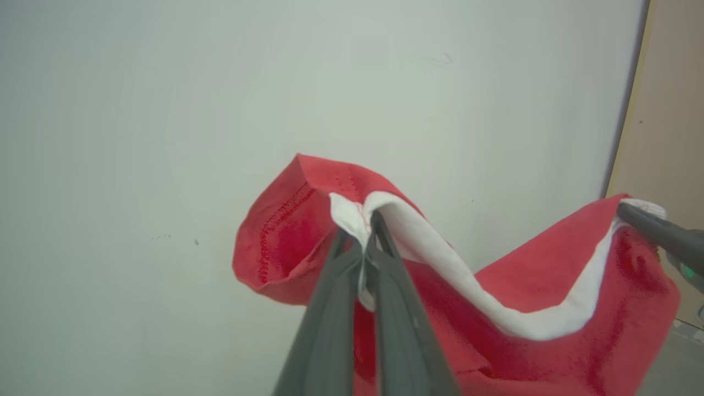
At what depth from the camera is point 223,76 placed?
34.4cm

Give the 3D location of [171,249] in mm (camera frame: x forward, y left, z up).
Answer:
(345, 235, -54)

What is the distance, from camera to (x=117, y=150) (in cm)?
30.0

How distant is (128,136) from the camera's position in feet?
0.994

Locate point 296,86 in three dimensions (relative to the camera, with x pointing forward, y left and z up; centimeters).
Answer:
(40.7, 8.2, 18.8)

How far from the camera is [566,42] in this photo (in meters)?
0.554

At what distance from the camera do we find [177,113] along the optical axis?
0.325m

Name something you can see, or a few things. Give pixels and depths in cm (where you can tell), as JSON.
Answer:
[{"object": "white band", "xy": [494, 307]}, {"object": "pale wall", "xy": [164, 109], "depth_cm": 31.8}]

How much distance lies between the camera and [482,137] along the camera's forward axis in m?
0.592

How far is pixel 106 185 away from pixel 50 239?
0.082 meters

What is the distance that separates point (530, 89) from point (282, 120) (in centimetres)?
53.8

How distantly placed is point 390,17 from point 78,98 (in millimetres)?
439

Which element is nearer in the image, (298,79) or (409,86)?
(298,79)

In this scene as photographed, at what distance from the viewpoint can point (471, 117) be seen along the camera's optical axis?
0.559m

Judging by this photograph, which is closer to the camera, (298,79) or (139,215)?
(139,215)

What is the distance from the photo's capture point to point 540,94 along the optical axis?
0.582 m

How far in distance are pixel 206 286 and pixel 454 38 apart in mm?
581
